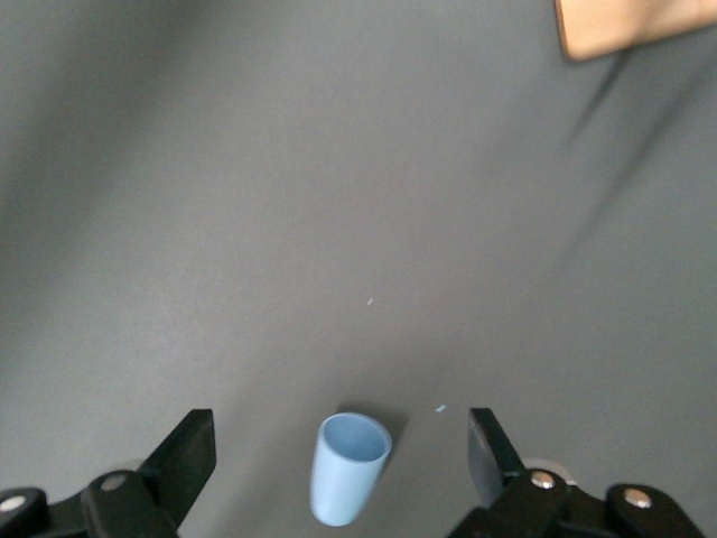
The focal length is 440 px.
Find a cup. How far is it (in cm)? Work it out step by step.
Pixel: (350, 466)
Opposite edges: (312, 462), (378, 478)
Apparent span = sqrt((378 - 312)^2 + (478 - 462)^2) = 68 px
Actual span ≈ 7.2 cm
Depth = focal length * actual span / apparent span = 440 * 7.2 / 68 = 46.6 cm
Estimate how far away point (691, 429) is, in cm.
51.4
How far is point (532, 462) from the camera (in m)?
0.509
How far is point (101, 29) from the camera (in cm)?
41.8
